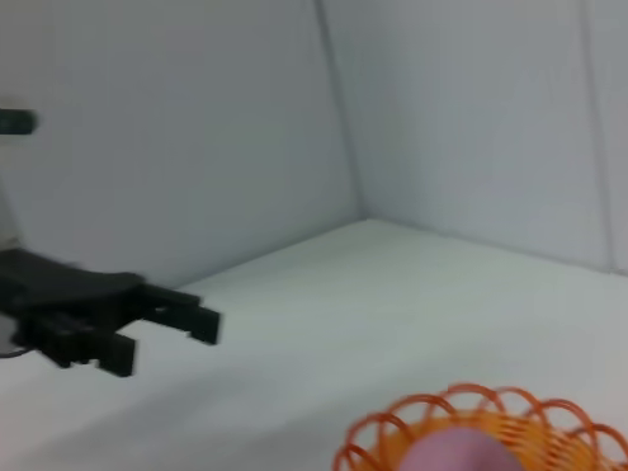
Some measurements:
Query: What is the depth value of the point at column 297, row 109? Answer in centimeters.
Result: 92.9 centimeters.
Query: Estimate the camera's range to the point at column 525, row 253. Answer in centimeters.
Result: 72.0 centimeters.
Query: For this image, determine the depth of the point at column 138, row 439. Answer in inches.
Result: 21.6 inches.
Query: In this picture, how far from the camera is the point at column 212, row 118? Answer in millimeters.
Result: 885 millimeters.
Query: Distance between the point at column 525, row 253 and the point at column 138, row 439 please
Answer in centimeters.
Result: 38.7 centimeters.
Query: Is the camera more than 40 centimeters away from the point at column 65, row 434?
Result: Yep.
